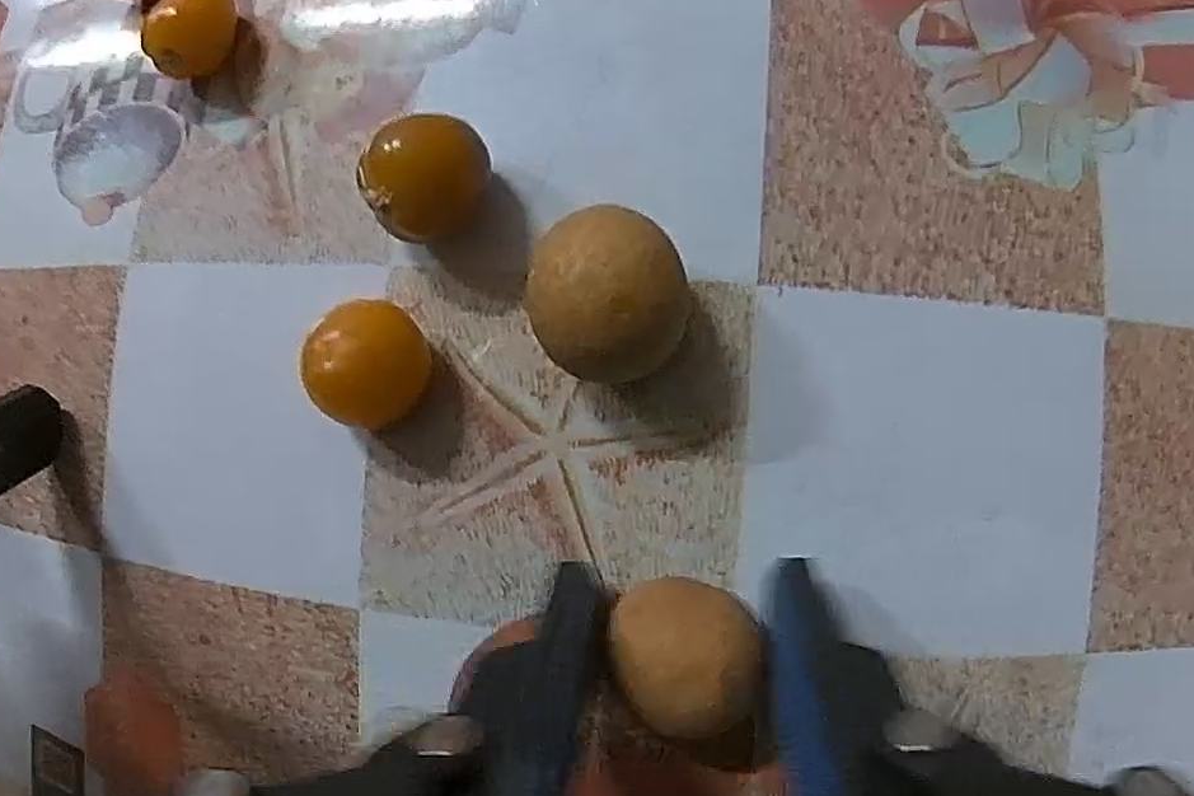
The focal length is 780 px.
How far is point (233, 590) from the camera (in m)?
0.130
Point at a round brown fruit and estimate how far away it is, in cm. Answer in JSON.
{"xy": [425, 167], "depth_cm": 11.7}
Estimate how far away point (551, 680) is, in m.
0.094
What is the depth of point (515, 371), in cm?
13.2
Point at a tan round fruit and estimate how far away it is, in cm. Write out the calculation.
Position in the image: (608, 288)
Opposite edges: (578, 211), (634, 379)
Apparent span = sqrt((634 - 578)^2 + (379 - 211)^2) = 177 px
Actual span ≈ 2.7 cm
Distance = focal length * actual span / apparent span = 780 * 2.7 / 177 = 11.9 cm
